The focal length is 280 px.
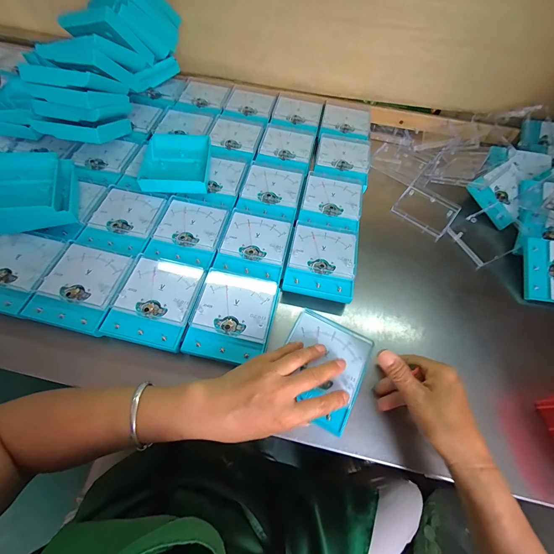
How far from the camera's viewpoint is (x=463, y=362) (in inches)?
14.83

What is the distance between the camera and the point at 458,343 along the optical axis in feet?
1.285

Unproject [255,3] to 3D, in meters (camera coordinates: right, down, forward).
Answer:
(-0.040, -0.518, 0.525)

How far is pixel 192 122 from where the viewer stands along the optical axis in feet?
1.818

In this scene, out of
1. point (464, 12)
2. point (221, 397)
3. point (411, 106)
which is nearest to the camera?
point (221, 397)

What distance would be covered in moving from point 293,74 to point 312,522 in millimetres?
861

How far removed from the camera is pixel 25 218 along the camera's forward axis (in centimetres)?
38.5

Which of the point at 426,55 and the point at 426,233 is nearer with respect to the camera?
the point at 426,233

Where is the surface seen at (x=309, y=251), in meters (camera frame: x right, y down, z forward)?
(0.048, -0.038, 0.412)

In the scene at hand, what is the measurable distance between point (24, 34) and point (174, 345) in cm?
85.5

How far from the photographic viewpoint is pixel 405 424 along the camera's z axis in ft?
1.155

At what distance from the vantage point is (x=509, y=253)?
458 millimetres

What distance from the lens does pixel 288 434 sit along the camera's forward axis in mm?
328

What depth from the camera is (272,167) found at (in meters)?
0.497

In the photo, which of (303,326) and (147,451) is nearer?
(303,326)

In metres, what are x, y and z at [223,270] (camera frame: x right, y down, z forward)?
(-0.075, -0.010, 0.392)

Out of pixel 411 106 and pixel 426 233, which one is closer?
pixel 426 233

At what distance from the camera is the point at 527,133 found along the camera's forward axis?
1.811ft

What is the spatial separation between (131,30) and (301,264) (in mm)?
507

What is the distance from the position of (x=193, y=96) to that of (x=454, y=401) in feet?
2.267

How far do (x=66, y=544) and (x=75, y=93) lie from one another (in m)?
0.545

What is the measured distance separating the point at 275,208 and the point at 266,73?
365 millimetres

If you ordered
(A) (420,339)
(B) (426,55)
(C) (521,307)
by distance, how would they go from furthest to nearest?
(B) (426,55) → (C) (521,307) → (A) (420,339)
